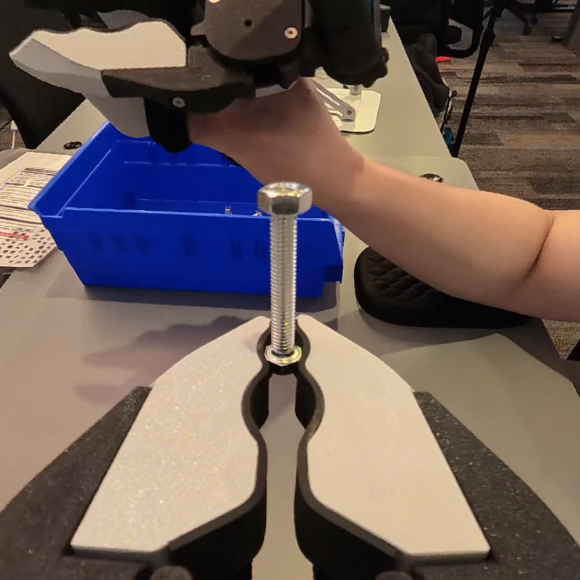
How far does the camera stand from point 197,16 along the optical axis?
10.06 inches

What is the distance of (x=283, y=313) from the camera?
0.348 feet

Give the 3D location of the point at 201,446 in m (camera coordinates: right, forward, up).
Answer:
(-0.017, 0.077, -0.030)

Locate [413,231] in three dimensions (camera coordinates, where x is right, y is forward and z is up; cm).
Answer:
(9.9, 35.7, 4.3)

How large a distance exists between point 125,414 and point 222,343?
3.2 cm

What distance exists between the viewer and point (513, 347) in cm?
41.2

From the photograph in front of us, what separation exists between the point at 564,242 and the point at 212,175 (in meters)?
0.412

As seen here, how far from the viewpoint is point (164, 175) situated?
595mm

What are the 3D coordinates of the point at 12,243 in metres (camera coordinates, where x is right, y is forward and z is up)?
(-0.344, 0.541, 0.052)

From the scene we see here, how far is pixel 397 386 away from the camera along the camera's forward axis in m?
0.096

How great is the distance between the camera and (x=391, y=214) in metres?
0.344

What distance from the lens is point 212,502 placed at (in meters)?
0.066

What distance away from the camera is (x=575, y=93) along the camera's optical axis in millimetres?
3008

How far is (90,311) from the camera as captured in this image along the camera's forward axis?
448 mm
